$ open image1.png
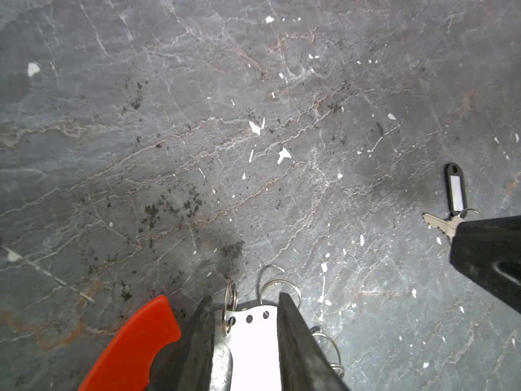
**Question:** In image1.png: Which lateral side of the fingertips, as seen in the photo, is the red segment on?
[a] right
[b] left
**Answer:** [b] left

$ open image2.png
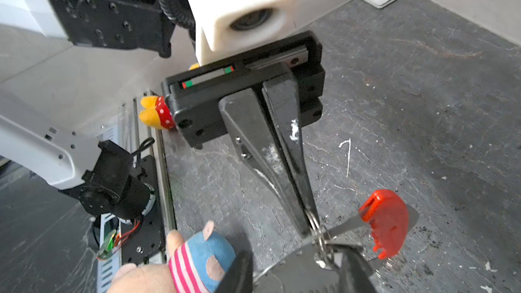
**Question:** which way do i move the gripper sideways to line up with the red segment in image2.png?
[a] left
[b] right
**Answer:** [b] right

